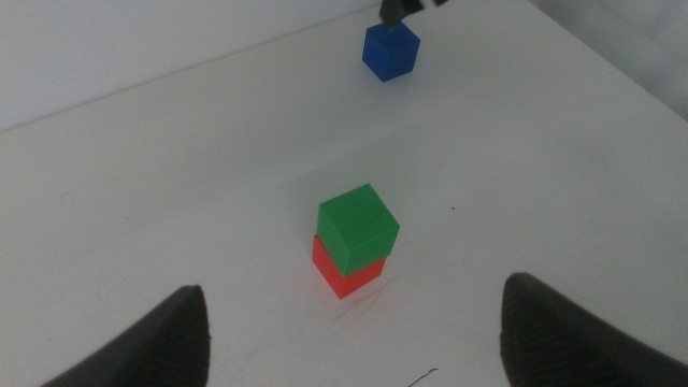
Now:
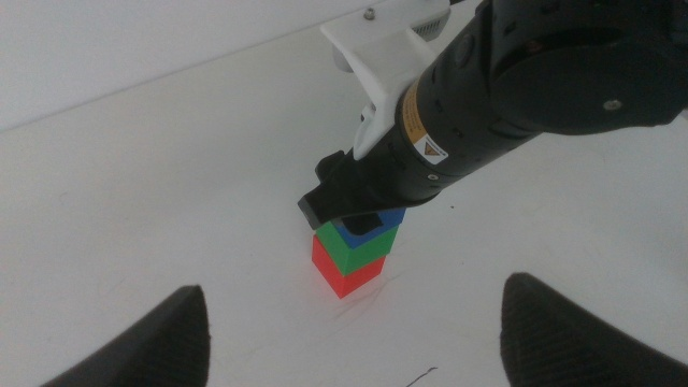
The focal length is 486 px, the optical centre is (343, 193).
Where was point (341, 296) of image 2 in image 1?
[341, 297]
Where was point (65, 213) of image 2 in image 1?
[65, 213]
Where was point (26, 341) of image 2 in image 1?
[26, 341]
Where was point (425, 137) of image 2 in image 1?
moved
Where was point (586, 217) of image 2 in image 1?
[586, 218]
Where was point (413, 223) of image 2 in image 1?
[413, 223]
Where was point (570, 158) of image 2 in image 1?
[570, 159]
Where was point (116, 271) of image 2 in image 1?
[116, 271]
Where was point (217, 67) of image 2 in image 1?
[218, 67]
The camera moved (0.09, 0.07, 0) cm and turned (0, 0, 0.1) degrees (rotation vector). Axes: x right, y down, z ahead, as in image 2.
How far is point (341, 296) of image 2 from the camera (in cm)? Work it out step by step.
In image 1: (341, 297)
Lens distortion: small
Corrected for the turn = (341, 297) rotated by (0, 0, -0.1) degrees = (341, 297)
Shift in y = 297 − 296 = 1 px, too small to triangulate
Depth ≈ 47.2 cm
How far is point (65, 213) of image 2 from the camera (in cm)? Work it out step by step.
In image 1: (65, 213)
Lens distortion: small
Corrected for the turn = (65, 213) rotated by (0, 0, -0.1) degrees = (65, 213)
Shift in x = 65 − 65 = 0 px, too small to triangulate
Depth ≈ 52.0 cm
